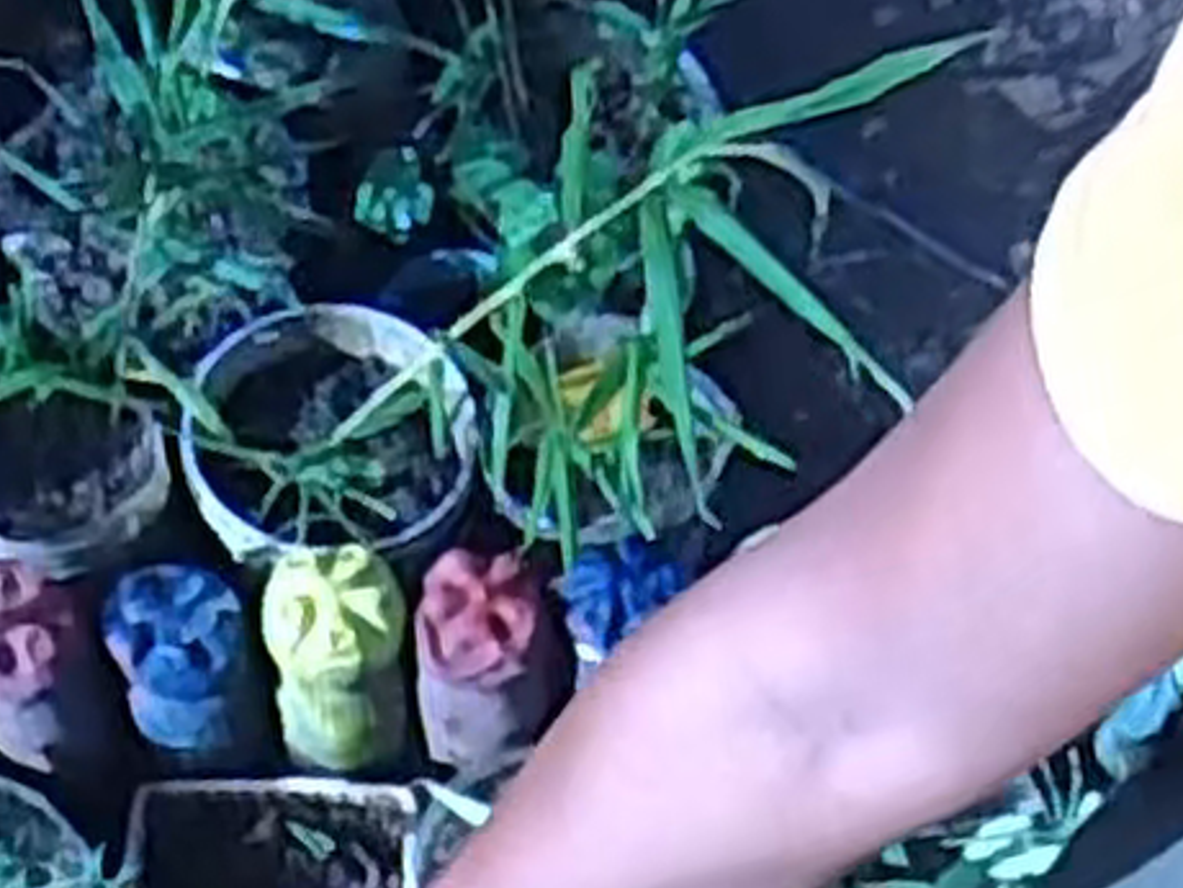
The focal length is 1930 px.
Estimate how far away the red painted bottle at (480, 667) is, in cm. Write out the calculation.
Edge pixels: (468, 548), (476, 786)
Physical span: about 16.2 cm
Span in pixels = sqrt((476 - 468)^2 + (786 - 548)^2) = 238 px
Distance = focal length * physical span / span in pixels = 1930 * 16.2 / 238 = 131.4 cm
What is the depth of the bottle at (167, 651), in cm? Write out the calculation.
Edge pixels: (180, 563), (180, 762)
Physical span: about 13.6 cm
Span in pixels = 762 - 563 = 199 px
Distance = focal length * physical span / span in pixels = 1930 * 13.6 / 199 = 131.9 cm
